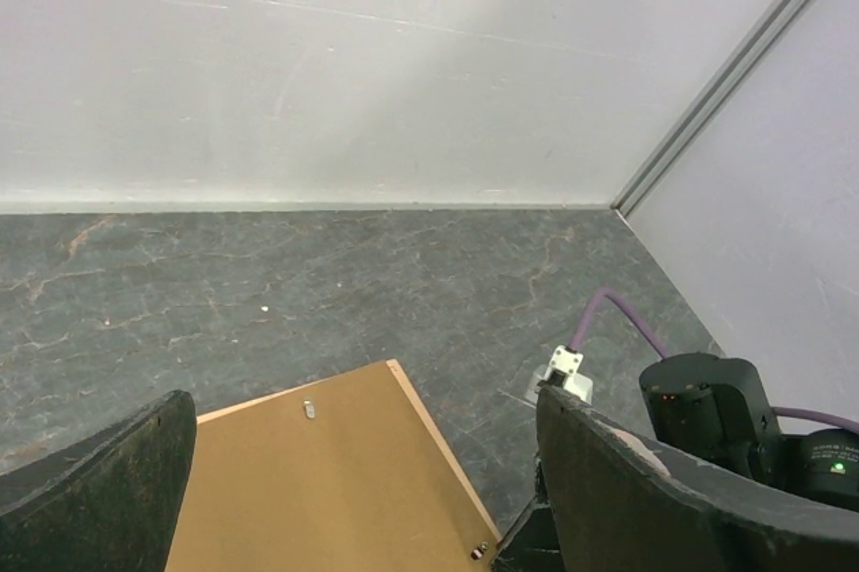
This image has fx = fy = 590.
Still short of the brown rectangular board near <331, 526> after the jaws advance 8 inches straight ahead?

no

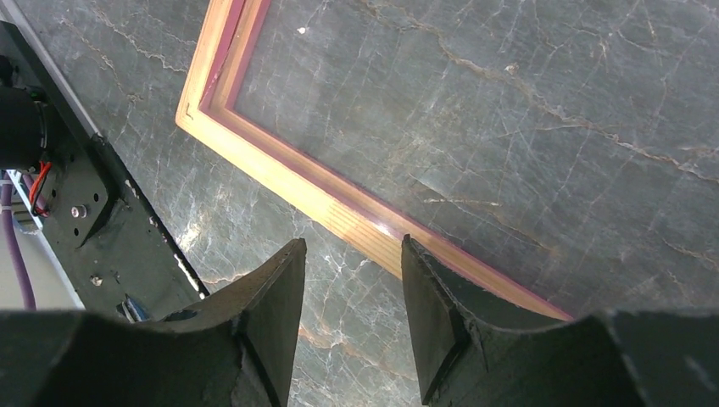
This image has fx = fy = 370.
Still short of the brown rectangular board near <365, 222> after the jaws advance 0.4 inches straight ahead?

yes

